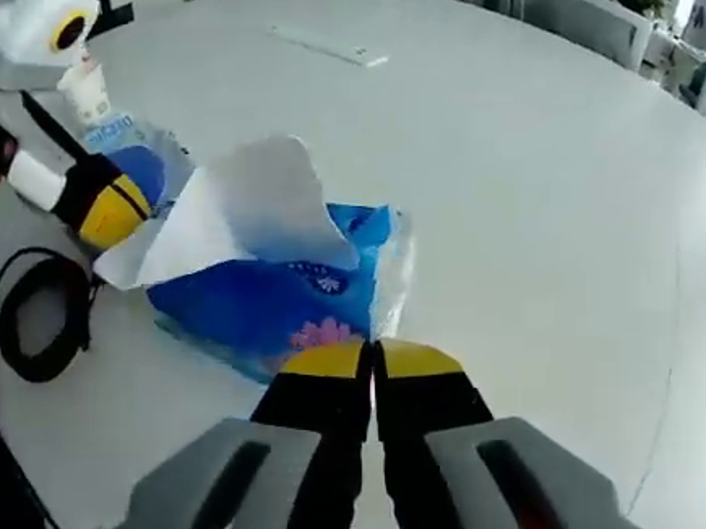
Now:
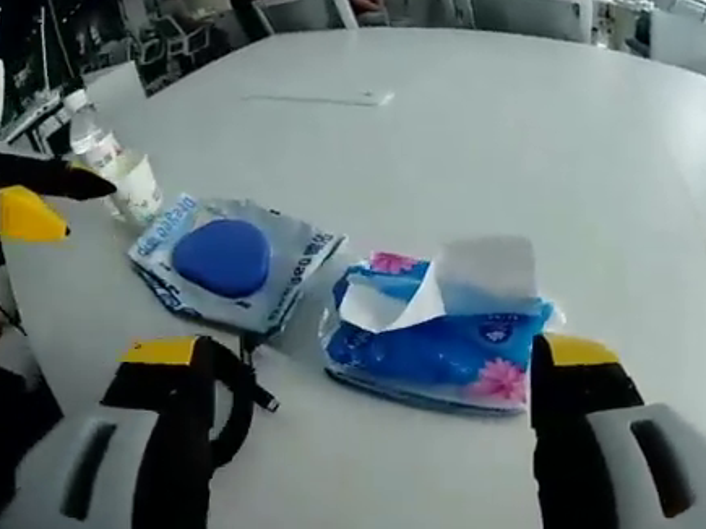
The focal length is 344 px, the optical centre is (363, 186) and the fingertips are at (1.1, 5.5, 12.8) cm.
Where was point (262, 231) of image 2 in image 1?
[165, 166]
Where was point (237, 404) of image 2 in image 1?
[68, 327]
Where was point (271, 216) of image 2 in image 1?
[180, 154]
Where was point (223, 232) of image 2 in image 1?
[134, 158]
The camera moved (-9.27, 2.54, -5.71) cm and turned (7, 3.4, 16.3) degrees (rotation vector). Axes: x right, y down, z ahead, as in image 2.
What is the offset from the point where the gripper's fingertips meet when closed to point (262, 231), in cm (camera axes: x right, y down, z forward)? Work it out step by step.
In image 1: (165, 166)
Lens distortion: too large to triangulate
Depth: about 32.7 cm
Right of the camera: about -10.1 cm
Down from the camera: about 4.4 cm
Offset = (right, down, depth) - fingertips = (-10.1, 4.4, 32.7) - (1.1, 5.5, 12.8) = (-11.2, -1.1, 19.9) cm
If I closed now, would that point be between the fingertips? no
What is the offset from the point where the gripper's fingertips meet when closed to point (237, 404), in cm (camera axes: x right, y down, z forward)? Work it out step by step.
In image 1: (68, 327)
Lens distortion: too large to triangulate
Depth: about 19.2 cm
Right of the camera: about -8.8 cm
Down from the camera: about 15.2 cm
Offset = (right, down, depth) - fingertips = (-8.8, 15.2, 19.2) - (1.1, 5.5, 12.8) = (-9.9, 9.7, 6.4) cm
If I closed now, would that point be between the fingertips? no
